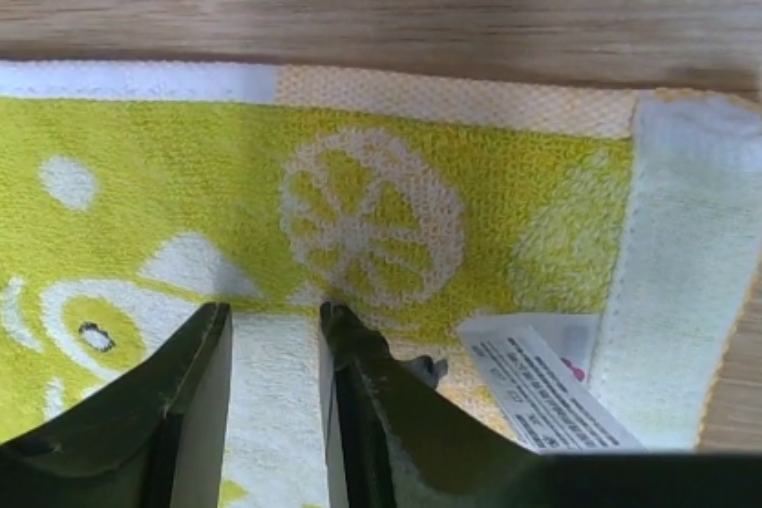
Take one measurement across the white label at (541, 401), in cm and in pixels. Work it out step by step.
Actual size: about 1.3 cm
Opposite edges: (513, 428), (571, 375)
Size in the image = sqrt((571 - 513)^2 + (428 - 375)^2) = 79 px
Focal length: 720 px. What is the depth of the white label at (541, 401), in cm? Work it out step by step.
Distance = focal length * actual size / size in the image = 720 * 1.3 / 79 = 11.8 cm
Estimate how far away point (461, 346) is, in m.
0.141
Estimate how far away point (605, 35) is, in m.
0.102
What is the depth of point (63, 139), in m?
0.143
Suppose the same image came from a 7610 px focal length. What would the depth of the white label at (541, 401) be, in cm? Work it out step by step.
Distance = focal length * actual size / size in the image = 7610 * 1.3 / 79 = 125.2 cm
